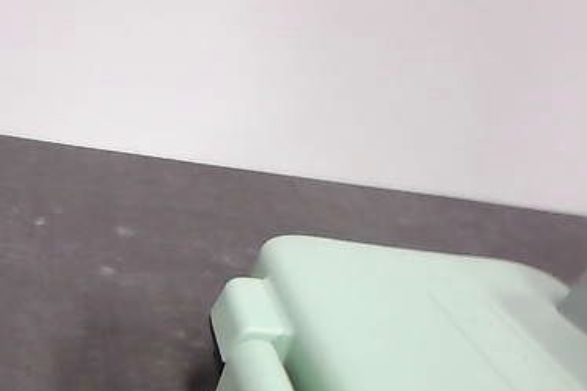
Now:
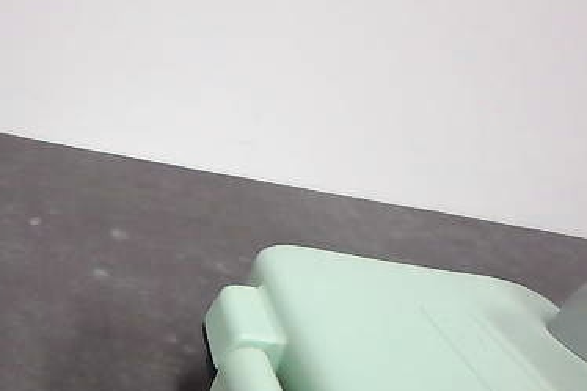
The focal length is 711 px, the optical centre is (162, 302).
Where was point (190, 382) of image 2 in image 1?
[200, 376]
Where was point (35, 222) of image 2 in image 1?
[40, 222]
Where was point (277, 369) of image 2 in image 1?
[284, 360]
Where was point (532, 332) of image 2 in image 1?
[543, 314]
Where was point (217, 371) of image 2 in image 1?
[224, 364]
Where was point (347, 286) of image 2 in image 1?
[353, 274]
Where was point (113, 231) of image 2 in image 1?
[119, 228]
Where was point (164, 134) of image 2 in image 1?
[167, 130]
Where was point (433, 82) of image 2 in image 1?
[437, 67]
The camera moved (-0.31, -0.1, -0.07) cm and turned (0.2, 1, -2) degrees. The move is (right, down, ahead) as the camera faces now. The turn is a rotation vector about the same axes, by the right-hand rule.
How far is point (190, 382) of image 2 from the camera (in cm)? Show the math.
In image 1: (200, 376)
Lens distortion: small
Corrected for the turn = (200, 376) rotated by (-0.2, -1, 2) degrees = (185, 380)
Shift in x = 185 - 190 = -5 px, too small to triangulate
Estimated depth ≈ 39.2 cm
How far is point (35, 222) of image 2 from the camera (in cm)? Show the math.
In image 1: (40, 222)
Lens distortion: small
Corrected for the turn = (40, 222) rotated by (-0.2, -1, 2) degrees = (30, 220)
Shift in x = 30 - 35 = -5 px, too small to triangulate
Estimated depth ≈ 52.8 cm
